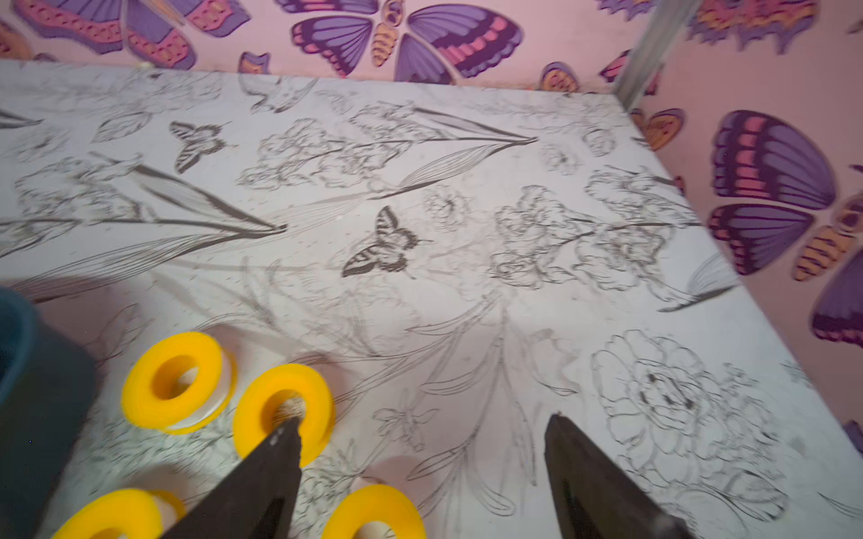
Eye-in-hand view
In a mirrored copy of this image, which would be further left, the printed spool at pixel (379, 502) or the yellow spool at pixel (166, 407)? The printed spool.
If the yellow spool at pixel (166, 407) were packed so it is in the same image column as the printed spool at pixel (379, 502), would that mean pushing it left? No.
